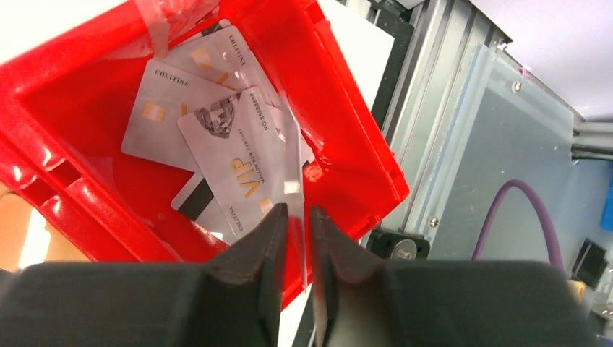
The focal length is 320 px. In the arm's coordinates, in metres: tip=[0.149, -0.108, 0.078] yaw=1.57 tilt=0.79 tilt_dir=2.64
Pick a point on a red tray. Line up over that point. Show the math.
Red tray: at (100, 191)
Where the gripper would land: (256, 183)
Error right in the image ~ -0.078 m
Error up in the image ~ 0.020 m, after correcting for the viewing angle (in raw pixels, the point is below the landing spot)
Image right, in the arm's axes = (cos(yaw), sin(yaw)) = (cos(1.57), sin(1.57)) = (0.001, 1.000)
Image up, in the arm's axes = (-sin(yaw), cos(yaw)) = (-1.000, 0.001)
Move = error right * image right + error up * image up = -0.078 * (0.001, 1.000) + 0.020 * (-1.000, 0.001) = (-0.020, -0.078) m
New position = tip + move = (0.149, -0.108) + (-0.020, -0.078) = (0.129, -0.186) m
Distance to move = sqrt((-0.020)**2 + (-0.078)**2) = 0.081 m
Already lined up (within 0.02 m)? 0.081 >= 0.02, so no
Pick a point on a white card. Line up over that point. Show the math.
White card: at (175, 92)
Where the gripper would land: (256, 183)
Error right in the image ~ -0.046 m
Error up in the image ~ 0.058 m
Image right, in the arm's axes = (cos(yaw), sin(yaw)) = (cos(1.57), sin(1.57)) = (0.001, 1.000)
Image up, in the arm's axes = (-sin(yaw), cos(yaw)) = (-1.000, 0.001)
Move = error right * image right + error up * image up = -0.046 * (0.001, 1.000) + 0.058 * (-1.000, 0.001) = (-0.058, -0.046) m
New position = tip + move = (0.149, -0.108) + (-0.058, -0.046) = (0.091, -0.154) m
Distance to move = sqrt((-0.058)**2 + (-0.046)**2) = 0.074 m
Already lined up (within 0.02 m)? 0.074 >= 0.02, so no
